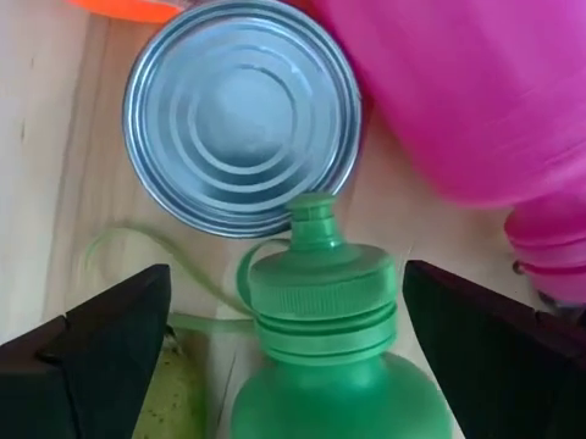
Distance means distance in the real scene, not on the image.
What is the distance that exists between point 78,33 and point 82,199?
0.069 m

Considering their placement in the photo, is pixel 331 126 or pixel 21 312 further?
pixel 21 312

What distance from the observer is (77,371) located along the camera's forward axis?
0.059 metres

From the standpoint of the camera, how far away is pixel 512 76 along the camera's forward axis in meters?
0.116

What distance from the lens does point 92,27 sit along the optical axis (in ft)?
0.515

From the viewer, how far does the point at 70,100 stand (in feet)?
0.519

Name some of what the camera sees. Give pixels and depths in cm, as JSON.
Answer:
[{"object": "pink bottle", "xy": [506, 98], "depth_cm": 11.9}, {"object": "green bottle", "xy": [329, 329], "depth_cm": 11.4}, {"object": "tuna can", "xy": [243, 116], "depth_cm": 13.7}]

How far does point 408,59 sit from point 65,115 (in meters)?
0.135

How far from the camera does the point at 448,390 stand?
91mm

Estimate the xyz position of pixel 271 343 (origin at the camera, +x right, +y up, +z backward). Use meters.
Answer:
(-0.007, -0.037, -0.120)

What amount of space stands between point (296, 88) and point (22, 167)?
0.120 metres

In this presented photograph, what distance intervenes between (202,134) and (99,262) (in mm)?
76

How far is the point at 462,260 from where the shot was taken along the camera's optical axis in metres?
0.179

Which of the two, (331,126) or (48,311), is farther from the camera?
(48,311)

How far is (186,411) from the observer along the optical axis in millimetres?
144

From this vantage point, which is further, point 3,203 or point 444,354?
point 3,203

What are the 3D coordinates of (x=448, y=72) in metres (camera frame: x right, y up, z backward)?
(0.045, 0.043, -0.121)

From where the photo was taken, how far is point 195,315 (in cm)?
17.0
